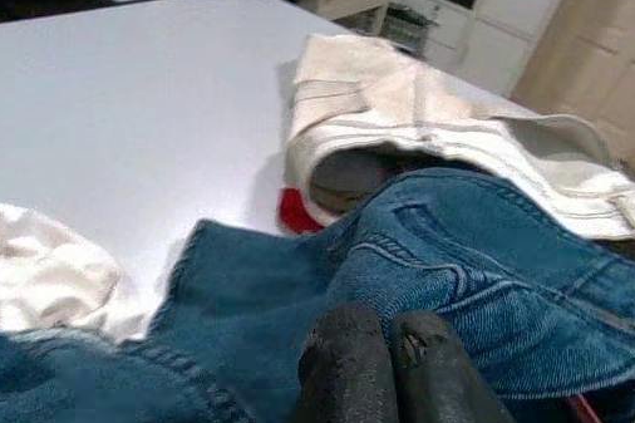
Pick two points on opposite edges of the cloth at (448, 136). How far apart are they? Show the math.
Real size ≈ 31.0 cm
Endpoints: (291, 126), (607, 148)
Size in pixels = √((607 − 291)² + (148 − 126)²) = 317 px
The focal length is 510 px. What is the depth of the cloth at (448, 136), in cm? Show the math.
Distance from the camera = focal length × real size ÷ size in pixels = 510 × 31.0 ÷ 317 = 49.9 cm
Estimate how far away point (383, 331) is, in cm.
9.3
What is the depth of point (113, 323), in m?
0.30
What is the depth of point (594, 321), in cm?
14.4
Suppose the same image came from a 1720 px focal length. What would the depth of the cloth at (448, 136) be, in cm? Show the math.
Distance from the camera = focal length × real size ÷ size in pixels = 1720 × 31.0 ÷ 317 = 168.2 cm
